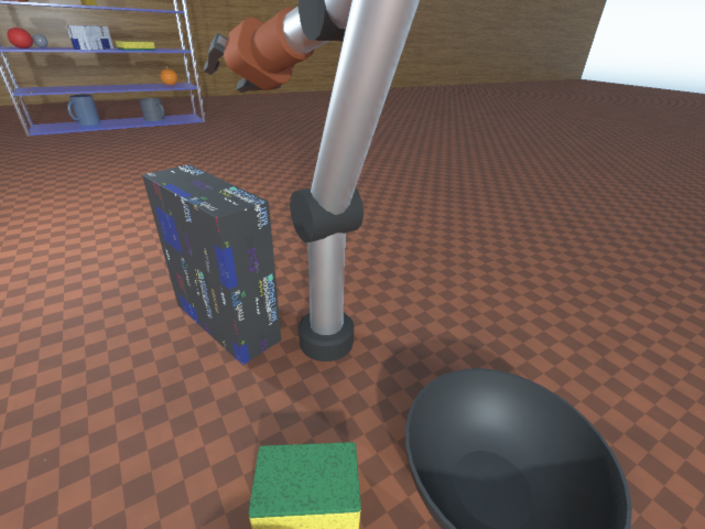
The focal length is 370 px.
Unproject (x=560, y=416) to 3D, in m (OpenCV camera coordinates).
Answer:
(0.202, 0.147, 0.360)

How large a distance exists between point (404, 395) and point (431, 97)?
96.38 inches

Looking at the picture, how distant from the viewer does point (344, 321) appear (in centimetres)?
48.9

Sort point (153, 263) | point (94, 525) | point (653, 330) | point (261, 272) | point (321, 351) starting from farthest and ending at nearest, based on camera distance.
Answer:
1. point (153, 263)
2. point (653, 330)
3. point (321, 351)
4. point (261, 272)
5. point (94, 525)

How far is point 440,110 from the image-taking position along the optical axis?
206.0 cm

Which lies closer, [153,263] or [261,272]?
[261,272]

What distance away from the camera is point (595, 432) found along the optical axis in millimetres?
329

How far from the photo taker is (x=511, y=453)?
1.222 feet

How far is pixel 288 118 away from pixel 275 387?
1.558 m

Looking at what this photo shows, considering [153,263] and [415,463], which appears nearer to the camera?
[415,463]

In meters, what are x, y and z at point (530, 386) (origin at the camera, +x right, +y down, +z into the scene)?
(0.180, 0.123, 0.375)

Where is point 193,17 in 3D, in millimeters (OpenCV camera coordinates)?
(-854, -1327, 1983)

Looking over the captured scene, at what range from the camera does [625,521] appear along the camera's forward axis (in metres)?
0.270

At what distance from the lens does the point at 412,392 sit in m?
0.438

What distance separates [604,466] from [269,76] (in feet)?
1.796

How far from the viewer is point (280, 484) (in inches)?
12.06

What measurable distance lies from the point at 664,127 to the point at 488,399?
7.372ft

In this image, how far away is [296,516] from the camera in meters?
0.293

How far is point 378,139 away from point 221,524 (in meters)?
1.368

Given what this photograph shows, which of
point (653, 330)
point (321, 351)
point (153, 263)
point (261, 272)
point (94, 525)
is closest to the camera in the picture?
point (94, 525)

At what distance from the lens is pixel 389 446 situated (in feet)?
1.247

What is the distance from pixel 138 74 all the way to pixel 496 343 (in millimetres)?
2278
